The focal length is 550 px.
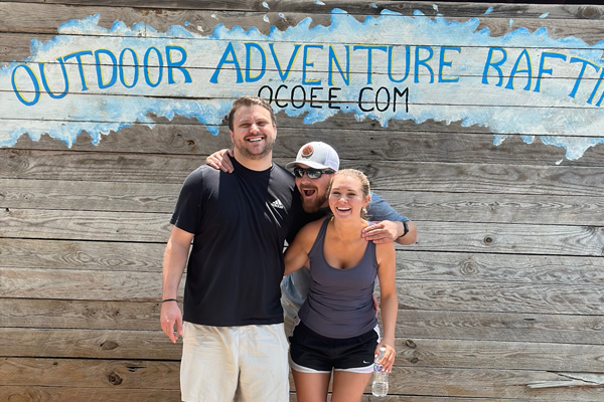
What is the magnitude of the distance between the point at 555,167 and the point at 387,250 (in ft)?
4.76

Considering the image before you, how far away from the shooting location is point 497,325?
134 inches

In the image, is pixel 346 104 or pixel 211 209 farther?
pixel 346 104

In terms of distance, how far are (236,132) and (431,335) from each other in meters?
1.81

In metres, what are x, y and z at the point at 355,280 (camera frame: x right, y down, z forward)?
(0.25, 0.36, 2.50)

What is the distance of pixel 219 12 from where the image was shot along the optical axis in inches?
128

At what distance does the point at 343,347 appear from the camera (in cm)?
254

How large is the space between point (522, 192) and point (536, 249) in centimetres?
36

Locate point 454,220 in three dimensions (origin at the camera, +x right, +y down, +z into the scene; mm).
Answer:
(936, 121, 3369)

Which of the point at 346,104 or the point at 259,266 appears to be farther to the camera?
the point at 346,104

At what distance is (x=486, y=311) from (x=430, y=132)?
3.80 ft

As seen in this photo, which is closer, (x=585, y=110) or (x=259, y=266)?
(x=259, y=266)

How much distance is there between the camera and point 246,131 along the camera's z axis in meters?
2.53

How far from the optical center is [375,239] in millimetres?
2521

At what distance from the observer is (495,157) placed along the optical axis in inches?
132

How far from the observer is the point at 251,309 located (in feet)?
8.20

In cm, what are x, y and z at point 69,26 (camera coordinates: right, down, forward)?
(-137, -103, 325)

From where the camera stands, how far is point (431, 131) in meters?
3.33

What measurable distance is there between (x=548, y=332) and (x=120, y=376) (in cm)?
267

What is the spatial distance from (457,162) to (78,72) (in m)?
2.35

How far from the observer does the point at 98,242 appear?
3.37 metres
